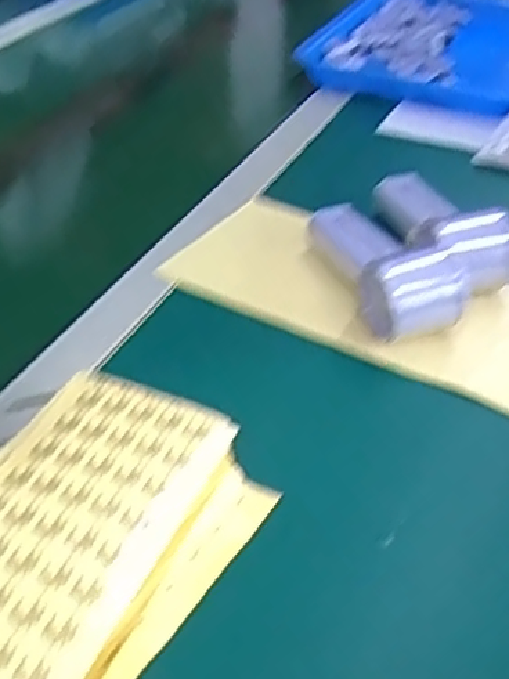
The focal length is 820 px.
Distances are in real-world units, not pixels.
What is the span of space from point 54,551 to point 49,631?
0.132 ft

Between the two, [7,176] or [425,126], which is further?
[7,176]

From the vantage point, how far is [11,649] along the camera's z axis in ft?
1.13

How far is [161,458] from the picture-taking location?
1.408ft

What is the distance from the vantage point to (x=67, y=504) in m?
0.40

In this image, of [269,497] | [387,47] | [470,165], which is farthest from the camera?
[387,47]

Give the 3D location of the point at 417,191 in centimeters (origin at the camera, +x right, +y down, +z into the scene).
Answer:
(13.4, -12.1, 67.5)

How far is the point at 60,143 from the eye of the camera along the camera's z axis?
184.2cm

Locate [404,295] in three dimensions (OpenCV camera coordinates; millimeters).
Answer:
(97, -28, 525)

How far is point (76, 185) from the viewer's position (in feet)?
6.32

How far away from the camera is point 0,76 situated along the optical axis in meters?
1.21

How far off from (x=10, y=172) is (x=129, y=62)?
1.286 feet

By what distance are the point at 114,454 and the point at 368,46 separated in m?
0.71

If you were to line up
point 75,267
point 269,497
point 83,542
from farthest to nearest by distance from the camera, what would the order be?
1. point 75,267
2. point 269,497
3. point 83,542

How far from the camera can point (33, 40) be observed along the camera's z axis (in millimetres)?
1221

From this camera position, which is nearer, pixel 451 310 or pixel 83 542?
pixel 83 542

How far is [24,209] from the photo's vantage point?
6.158 ft

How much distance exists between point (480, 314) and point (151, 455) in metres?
0.31

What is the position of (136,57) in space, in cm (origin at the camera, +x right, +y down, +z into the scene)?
(-21.6, -52.0, 157.9)

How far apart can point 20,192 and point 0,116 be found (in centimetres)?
17.5

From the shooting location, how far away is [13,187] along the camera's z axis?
182.8cm

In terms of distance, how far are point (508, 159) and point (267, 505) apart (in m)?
0.47

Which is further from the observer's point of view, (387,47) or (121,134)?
(121,134)
